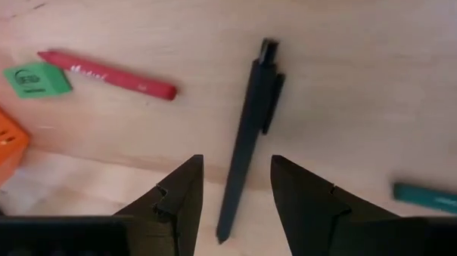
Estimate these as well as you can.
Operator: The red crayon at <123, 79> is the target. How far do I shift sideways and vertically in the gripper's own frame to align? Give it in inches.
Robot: Shift 2.3in left and 1.3in up.
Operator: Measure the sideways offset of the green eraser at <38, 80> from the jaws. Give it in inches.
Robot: Probably 4.8in left.
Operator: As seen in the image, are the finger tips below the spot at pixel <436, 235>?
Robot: No.
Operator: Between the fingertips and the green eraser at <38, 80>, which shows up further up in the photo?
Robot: The green eraser at <38, 80> is further up in the photo.
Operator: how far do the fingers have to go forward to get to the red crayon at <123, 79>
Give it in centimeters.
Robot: 2.9cm more.
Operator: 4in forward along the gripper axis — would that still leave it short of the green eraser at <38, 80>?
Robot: No
